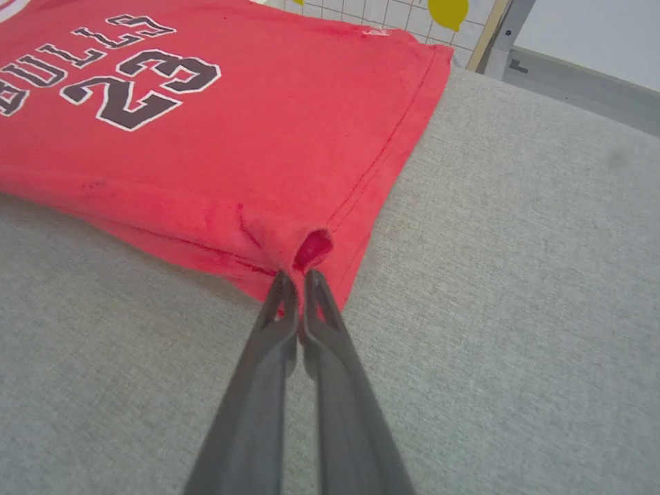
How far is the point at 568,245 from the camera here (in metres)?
0.21

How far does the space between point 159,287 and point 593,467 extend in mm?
210

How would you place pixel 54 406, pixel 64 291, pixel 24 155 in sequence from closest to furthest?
pixel 54 406
pixel 64 291
pixel 24 155

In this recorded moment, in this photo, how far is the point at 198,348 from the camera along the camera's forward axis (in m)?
0.15

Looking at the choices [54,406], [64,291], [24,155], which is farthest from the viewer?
[24,155]

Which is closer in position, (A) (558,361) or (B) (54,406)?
(B) (54,406)

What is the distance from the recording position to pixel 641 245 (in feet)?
0.71

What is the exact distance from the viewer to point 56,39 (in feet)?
0.81

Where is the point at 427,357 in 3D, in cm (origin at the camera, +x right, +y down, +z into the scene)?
(4.5, 5.1, 16.4)

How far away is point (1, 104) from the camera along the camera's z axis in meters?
0.20

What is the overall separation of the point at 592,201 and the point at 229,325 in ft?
0.76

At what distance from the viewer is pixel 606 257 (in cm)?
20.8

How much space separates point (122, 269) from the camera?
16.5 centimetres

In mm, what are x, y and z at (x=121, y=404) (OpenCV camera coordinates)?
(-91, 69, 139)

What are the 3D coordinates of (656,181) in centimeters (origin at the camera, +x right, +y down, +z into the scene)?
(22.5, -4.5, 25.3)

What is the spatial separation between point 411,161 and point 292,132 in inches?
3.07

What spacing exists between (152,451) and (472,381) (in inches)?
5.60

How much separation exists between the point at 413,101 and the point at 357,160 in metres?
0.08

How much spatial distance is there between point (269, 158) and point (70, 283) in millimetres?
127

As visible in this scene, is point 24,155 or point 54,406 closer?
point 54,406

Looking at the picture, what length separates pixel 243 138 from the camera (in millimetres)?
206

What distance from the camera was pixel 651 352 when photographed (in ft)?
0.60

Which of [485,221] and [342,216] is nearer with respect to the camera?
[342,216]
